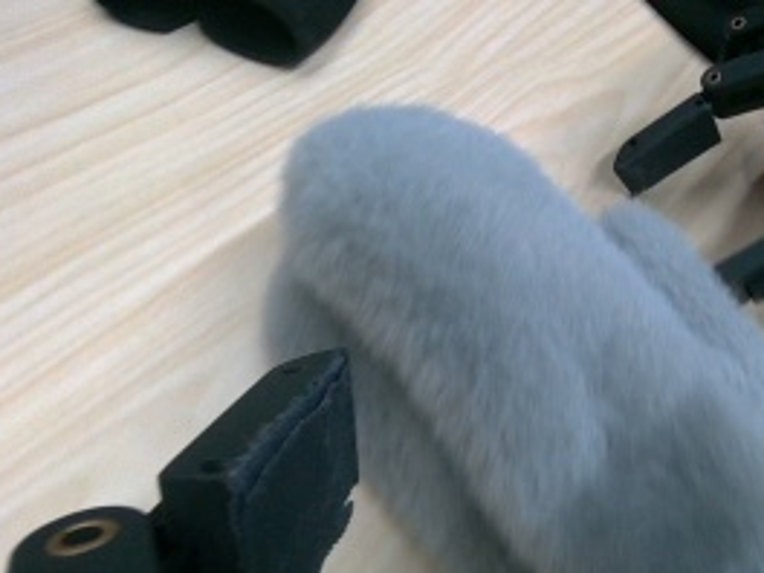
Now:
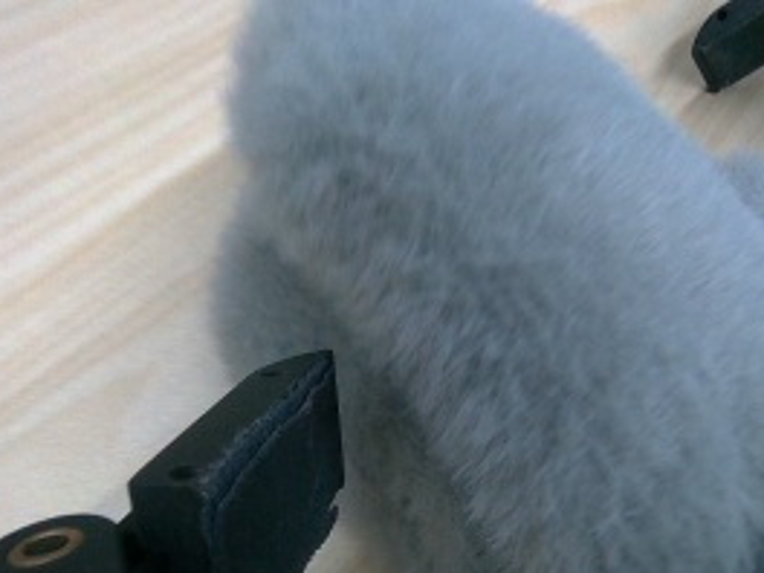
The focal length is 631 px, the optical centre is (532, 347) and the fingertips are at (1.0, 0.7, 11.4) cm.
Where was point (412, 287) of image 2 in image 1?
[391, 306]
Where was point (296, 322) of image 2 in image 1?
[324, 337]
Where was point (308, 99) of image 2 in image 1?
[327, 203]
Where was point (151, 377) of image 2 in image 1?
[217, 378]
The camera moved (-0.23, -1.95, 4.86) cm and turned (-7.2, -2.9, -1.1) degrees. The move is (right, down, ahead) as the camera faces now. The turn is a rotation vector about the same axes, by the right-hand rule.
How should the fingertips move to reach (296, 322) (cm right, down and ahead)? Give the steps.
Same point in image 1: (324, 337)
Lens distortion: small
With the camera's turn undone = (324, 337) rotated by (7.2, 2.9, 1.1) degrees = (358, 254)
Shift in y = 254 - 322 = -68 px
Pixels from centre = 254 - 347 = -93 px
Depth = (focal length * move down - pixels from centre * move ahead) / shift = (631 * (-1.95) - (-93) * 4.86) / (-68) = (-1230.45 - (-451.98)) / (-68) = -778.47 / (-68) = 11.4 cm
Right of the camera = (x - centre x) * depth / focal length = (296 - 532) * 11.4 / 631 = -4.3 cm
Down from the camera = (y - centre y) * depth / focal length = (322 - 347) * 11.4 / 631 = -0.5 cm
Offset = (right, down, depth) - fingertips = (-4.3, -0.5, 11.4) - (1.0, 0.7, 11.4) = (-5.3, -1.2, 0.0) cm
Between the fingers? no
